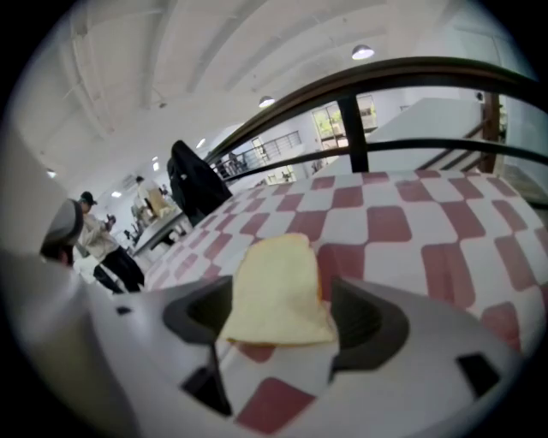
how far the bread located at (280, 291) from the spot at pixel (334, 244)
Roughly 10.7 cm

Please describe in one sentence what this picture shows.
A gripper with dark fingertips holds a pale slice of bread above a red and white checkered surface, with a railing and people visible in a bright white interior behind it.

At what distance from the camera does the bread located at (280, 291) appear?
Roughly 11.7 cm

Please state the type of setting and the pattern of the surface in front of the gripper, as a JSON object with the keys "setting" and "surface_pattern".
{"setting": "indoors", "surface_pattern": "red and white checkered"}

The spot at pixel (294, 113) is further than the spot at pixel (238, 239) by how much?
Roughly 7.6 cm

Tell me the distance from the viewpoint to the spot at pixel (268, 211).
Roughly 34.4 cm

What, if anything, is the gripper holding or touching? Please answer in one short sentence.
The gripper is holding a slice of bread between its fingers.

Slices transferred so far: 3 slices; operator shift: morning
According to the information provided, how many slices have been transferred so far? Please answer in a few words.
3 slices

